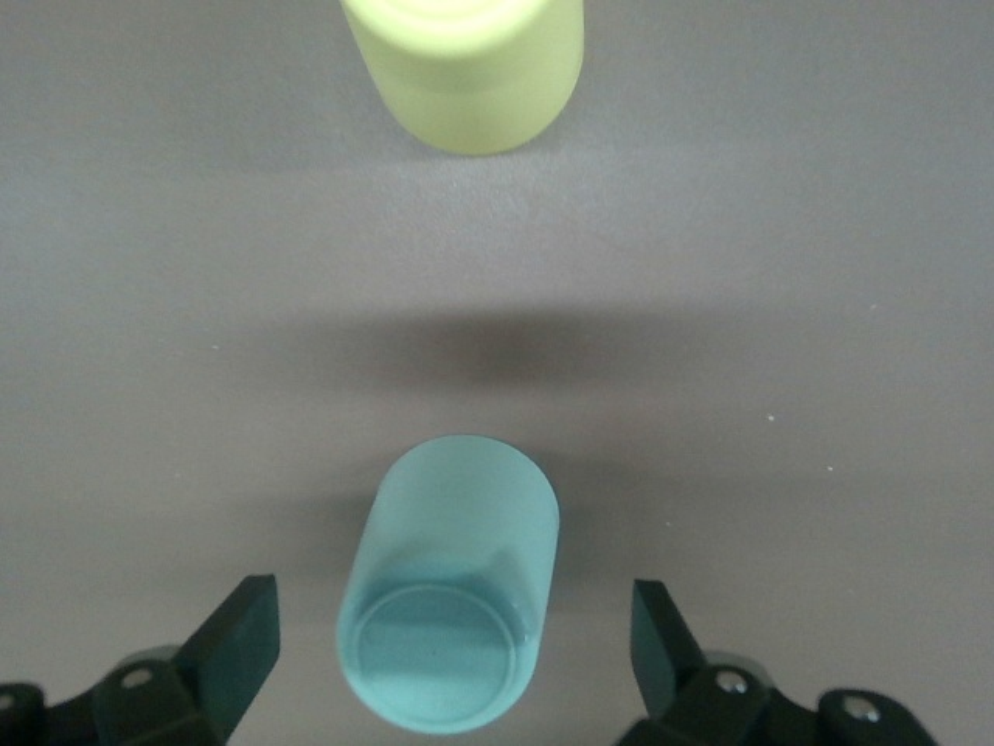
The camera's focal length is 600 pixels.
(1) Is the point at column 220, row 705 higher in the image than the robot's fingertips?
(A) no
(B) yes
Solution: A
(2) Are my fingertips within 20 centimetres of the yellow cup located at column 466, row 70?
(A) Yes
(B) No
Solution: A
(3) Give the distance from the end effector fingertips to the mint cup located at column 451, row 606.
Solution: 0.5 centimetres
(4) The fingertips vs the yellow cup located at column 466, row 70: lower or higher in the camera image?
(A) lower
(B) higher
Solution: A
